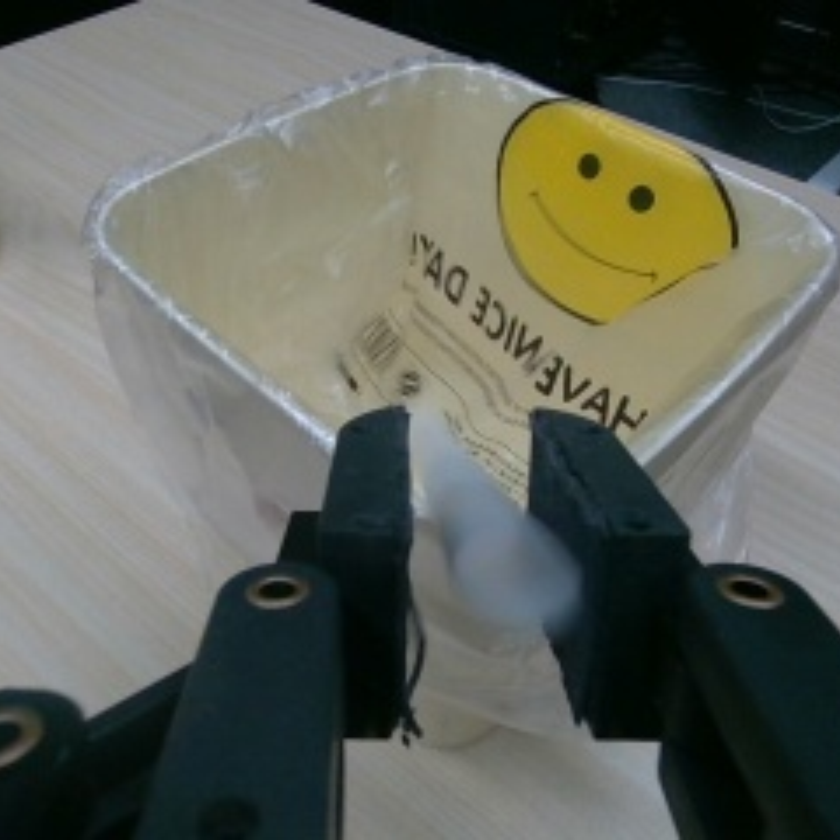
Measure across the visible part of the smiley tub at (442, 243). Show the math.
True span ≈ 18.6 cm
Edge pixels: (103, 328), (827, 299)
Span in pixels = √((827 − 103)² + (328 − 299)²) = 725 px
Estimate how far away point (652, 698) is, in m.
0.077
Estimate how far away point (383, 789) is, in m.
0.244
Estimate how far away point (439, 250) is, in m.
0.304
